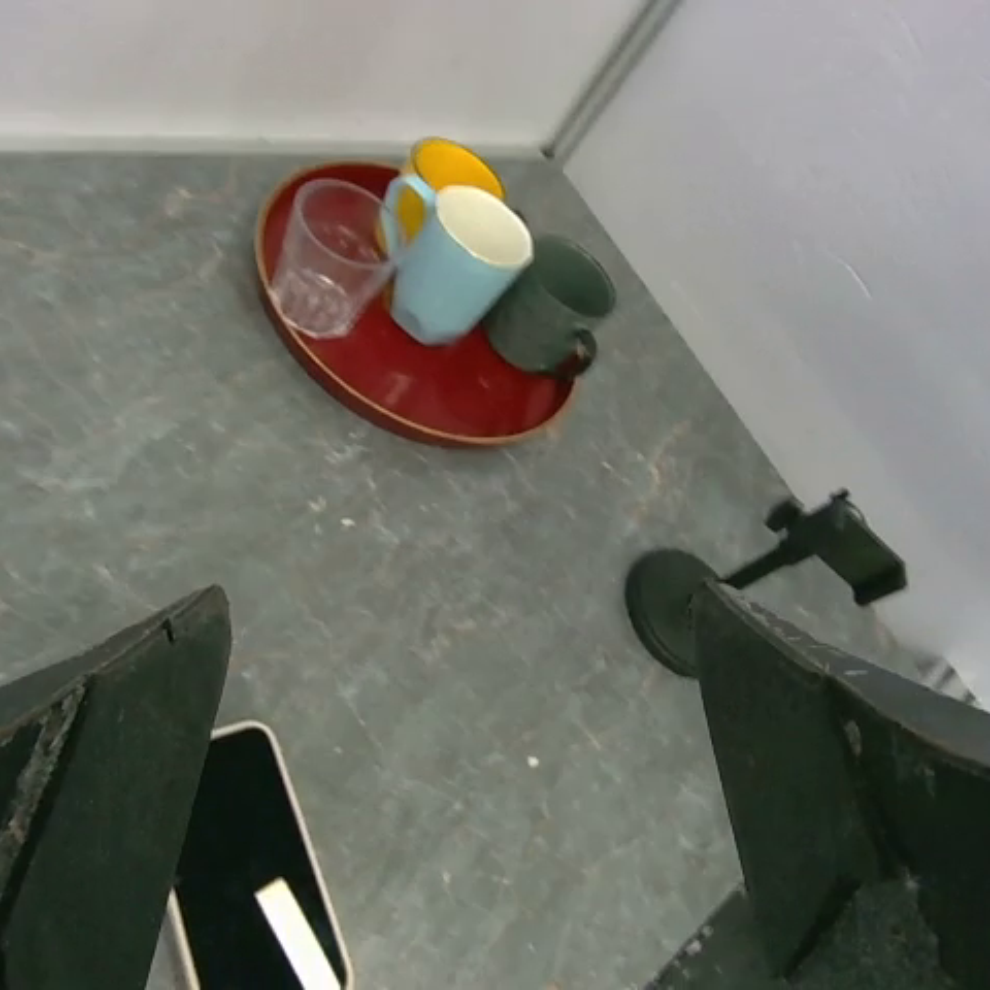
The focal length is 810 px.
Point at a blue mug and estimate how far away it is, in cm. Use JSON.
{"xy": [471, 246], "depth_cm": 60.2}
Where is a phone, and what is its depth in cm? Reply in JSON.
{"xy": [252, 918], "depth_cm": 40.5}
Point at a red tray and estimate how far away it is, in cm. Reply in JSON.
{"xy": [448, 397], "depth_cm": 66.4}
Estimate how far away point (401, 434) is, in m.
0.614
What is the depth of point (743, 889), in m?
0.565
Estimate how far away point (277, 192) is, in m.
0.651
